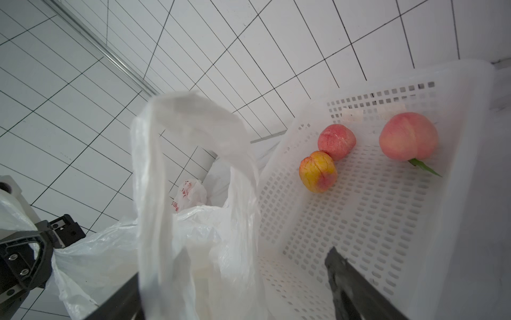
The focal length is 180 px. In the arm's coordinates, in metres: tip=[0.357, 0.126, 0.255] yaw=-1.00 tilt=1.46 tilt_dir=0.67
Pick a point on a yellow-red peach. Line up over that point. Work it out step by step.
Yellow-red peach: pixel (318, 171)
Where the gripper would land: (249, 262)
Offset right in the picture: about 0.022 m
Offset up in the picture: about 0.210 m
Picture right, in the arm's axes = (cos(yaw), sin(yaw)) = (cos(-1.00), sin(-1.00)) = (0.540, -0.841)
Picture up, in the arm's axes = (-sin(yaw), cos(yaw)) = (0.841, 0.540)
Move = offset right * picture right + offset up * picture up = 0.022 * (0.540, -0.841) + 0.210 * (0.841, 0.540) = (0.188, 0.095) m
Target = tip + move = (0.357, 0.126) + (0.188, 0.095) = (0.545, 0.221) m
Distance to move = sqrt(0.188^2 + 0.095^2) = 0.211 m
Already lined up (within 0.02 m)? 0.211 >= 0.02, so no
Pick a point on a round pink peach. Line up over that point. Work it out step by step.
Round pink peach: pixel (408, 137)
Where the gripper would land: (249, 262)
Offset right in the picture: about 0.151 m
Offset up in the picture: about 0.173 m
Picture right, in the arm's axes = (cos(yaw), sin(yaw)) = (cos(-1.00), sin(-1.00)) = (0.540, -0.841)
Picture up, in the arm's axes = (-sin(yaw), cos(yaw)) = (0.841, 0.540)
Move = offset right * picture right + offset up * picture up = 0.151 * (0.540, -0.841) + 0.173 * (0.841, 0.540) = (0.227, -0.034) m
Target = tip + move = (0.357, 0.126) + (0.227, -0.034) = (0.584, 0.092) m
Distance to move = sqrt(0.227^2 + (-0.034)^2) = 0.230 m
Already lined up (within 0.02 m)? 0.230 >= 0.02, so no
